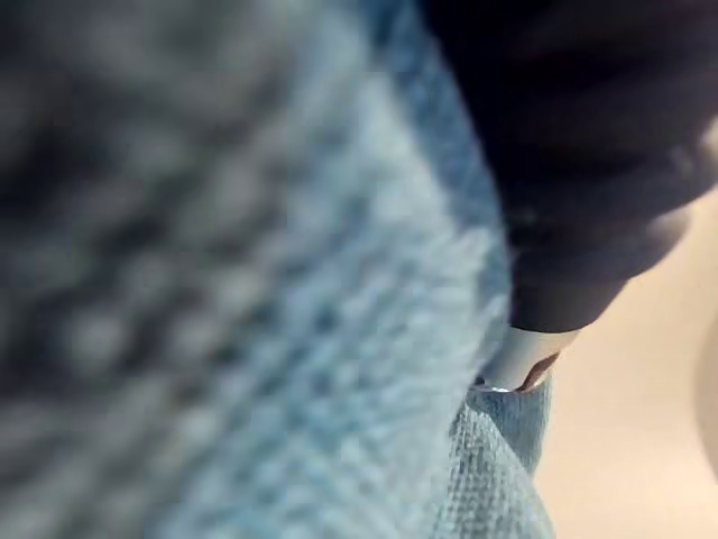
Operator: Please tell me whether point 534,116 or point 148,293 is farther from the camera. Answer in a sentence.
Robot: That would be point 534,116.
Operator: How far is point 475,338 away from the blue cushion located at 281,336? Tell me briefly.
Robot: Straight line: 4.0 centimetres.
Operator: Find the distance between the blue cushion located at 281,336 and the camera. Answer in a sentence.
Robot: I'd say 6.0 centimetres.
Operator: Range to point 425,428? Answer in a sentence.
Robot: It's 7.8 centimetres away.
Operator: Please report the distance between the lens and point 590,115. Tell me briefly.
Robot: Roughly 6.3 centimetres from the viewpoint.
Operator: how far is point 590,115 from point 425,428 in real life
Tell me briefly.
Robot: About 7.2 centimetres apart.
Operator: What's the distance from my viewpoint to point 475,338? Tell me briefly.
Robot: 7.2 centimetres.
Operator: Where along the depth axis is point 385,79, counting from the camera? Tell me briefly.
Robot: Maybe 6.1 centimetres.
